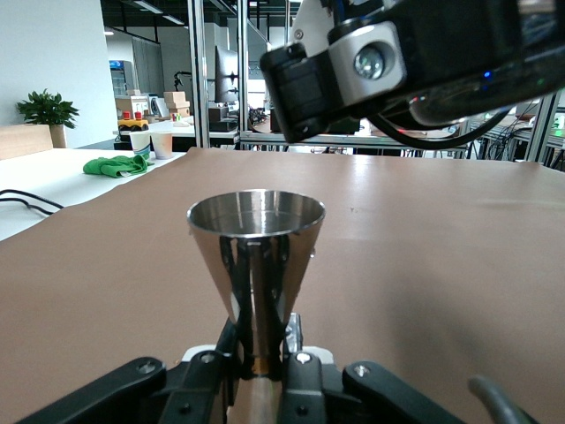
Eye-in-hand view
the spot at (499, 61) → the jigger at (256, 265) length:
13.5 cm
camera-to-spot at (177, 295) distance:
37.6 cm
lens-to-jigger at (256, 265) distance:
10.5 cm
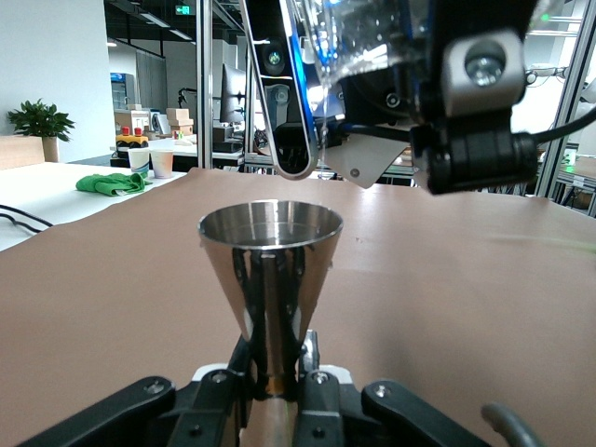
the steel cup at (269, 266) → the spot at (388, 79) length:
13.2 cm
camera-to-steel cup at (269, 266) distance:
10.5 cm
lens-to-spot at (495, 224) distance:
83.5 cm
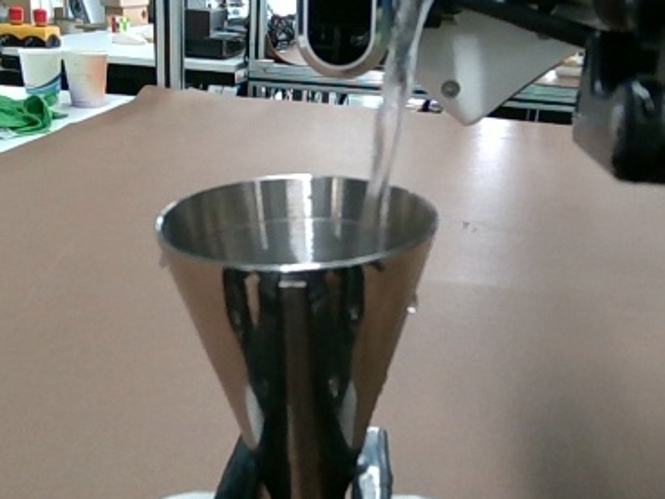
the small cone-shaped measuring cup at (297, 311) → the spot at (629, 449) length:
30.1 cm
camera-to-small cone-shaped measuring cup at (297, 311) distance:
10.4 cm
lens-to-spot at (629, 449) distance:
34.7 cm
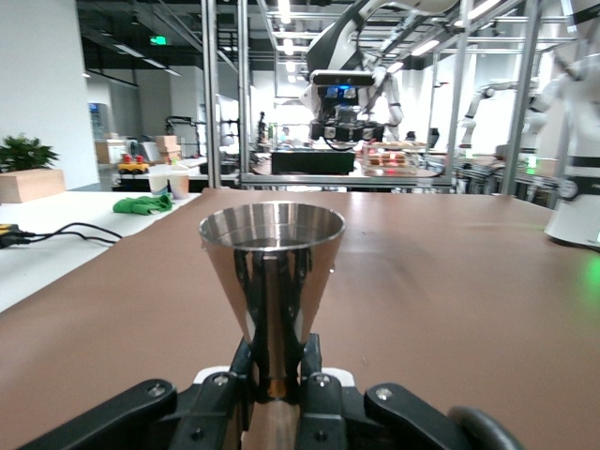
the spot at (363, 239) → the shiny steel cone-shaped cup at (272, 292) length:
71.7 cm
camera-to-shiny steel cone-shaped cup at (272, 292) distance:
10.6 cm
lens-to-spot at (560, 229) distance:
79.6 cm
